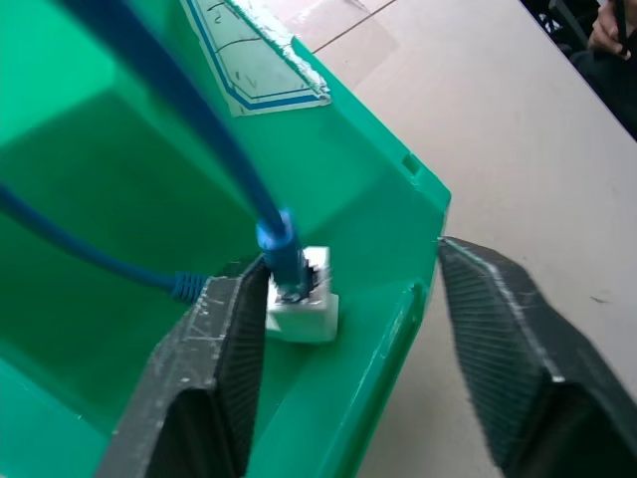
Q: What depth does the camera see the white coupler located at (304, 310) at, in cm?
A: 12.9 centimeters.
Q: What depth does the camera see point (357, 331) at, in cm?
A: 14.6 centimeters.
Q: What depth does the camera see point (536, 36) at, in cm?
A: 44.4 centimeters.
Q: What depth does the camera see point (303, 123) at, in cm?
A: 14.0 centimeters.
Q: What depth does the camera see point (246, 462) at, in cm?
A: 7.1 centimeters.
